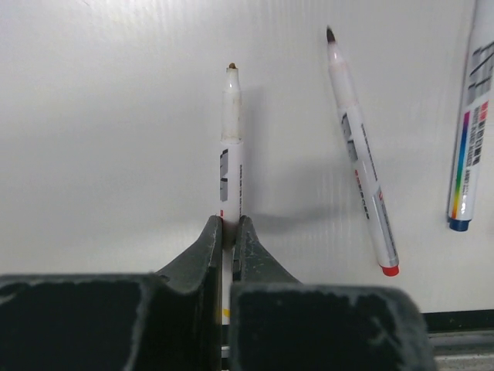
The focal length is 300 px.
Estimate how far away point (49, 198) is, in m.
0.159
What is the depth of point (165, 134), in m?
0.149
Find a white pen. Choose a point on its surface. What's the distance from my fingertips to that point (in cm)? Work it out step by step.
Where the fingertips would meet: at (248, 225), depth ≈ 14.9 cm
White pen: at (350, 117), depth ≈ 14.3 cm
Forward = object depth - fingertip depth = 14.3 - 14.9 = -0.6 cm
Right of the fingertips ≈ 4.9 cm
Down from the fingertips ≈ -5.2 cm
Straight-line distance = √(forward² + right² + down²) = √((-0.6)² + 4.9² + (-5.2)²) = 7.2 cm
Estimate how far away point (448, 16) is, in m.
0.134
